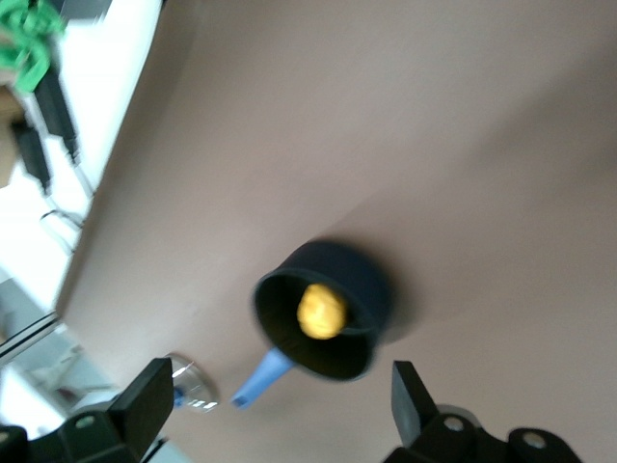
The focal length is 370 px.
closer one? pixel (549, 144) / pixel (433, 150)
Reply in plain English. Pixel (549, 144) is closest.
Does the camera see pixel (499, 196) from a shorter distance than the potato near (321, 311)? yes
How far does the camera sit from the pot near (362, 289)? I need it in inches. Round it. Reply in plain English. 16 in from the camera.
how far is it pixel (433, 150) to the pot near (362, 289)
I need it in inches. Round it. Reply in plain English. roughly 7 in
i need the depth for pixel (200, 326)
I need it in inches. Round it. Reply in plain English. Maybe 30 in.
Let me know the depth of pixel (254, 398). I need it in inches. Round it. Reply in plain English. Approximately 23 in.
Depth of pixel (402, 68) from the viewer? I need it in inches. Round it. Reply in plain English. Somewhere near 13 in.
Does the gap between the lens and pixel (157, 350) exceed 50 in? no
